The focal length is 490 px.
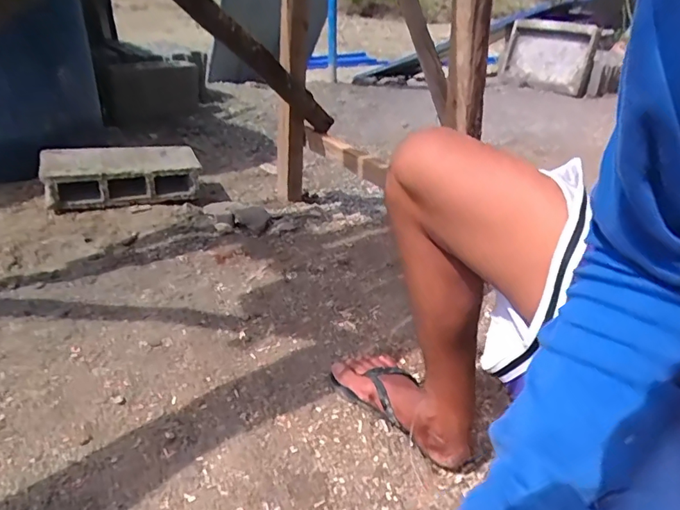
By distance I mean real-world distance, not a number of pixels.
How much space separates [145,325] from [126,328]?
33mm

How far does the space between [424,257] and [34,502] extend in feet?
1.857

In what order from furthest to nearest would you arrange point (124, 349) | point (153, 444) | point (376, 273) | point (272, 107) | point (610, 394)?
1. point (272, 107)
2. point (376, 273)
3. point (124, 349)
4. point (153, 444)
5. point (610, 394)

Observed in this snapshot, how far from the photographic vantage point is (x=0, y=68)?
3.134 feet

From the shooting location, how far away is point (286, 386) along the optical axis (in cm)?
82.6

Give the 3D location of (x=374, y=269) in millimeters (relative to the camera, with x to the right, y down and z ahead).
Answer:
(82, 35, 1176)

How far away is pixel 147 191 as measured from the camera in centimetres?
130.9

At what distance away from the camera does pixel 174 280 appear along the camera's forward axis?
3.393ft

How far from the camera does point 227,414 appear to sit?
75.4 cm

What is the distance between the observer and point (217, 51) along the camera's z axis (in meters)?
2.636

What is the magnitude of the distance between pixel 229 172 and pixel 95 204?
51.3 cm

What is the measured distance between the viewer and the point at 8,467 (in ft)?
2.085

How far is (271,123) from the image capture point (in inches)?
86.67

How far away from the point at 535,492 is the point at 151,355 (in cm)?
70.8

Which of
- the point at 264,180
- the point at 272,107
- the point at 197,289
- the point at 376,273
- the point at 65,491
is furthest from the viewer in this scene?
the point at 272,107

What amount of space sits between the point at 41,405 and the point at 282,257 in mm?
586

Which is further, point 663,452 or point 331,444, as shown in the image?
point 331,444

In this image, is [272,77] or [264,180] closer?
[272,77]

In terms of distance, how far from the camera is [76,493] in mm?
620

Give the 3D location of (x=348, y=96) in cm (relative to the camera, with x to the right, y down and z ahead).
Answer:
(4.5, -88.6, 273.2)

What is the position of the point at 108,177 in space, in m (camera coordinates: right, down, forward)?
(-0.593, -0.198, 1.251)

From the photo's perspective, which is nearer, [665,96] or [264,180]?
[665,96]

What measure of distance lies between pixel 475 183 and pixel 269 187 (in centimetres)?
117.6
